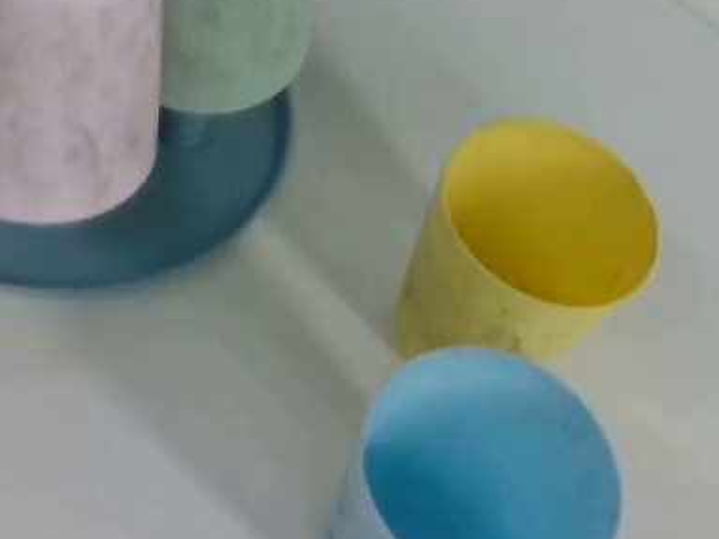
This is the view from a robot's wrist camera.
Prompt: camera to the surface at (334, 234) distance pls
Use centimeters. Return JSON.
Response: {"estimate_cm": 44.5}

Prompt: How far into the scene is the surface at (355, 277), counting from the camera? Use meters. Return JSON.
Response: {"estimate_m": 0.437}

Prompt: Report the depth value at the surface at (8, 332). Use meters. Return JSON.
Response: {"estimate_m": 0.386}

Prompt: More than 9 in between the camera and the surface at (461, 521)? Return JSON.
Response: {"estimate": true}

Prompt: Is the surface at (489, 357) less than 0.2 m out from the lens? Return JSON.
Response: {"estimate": false}

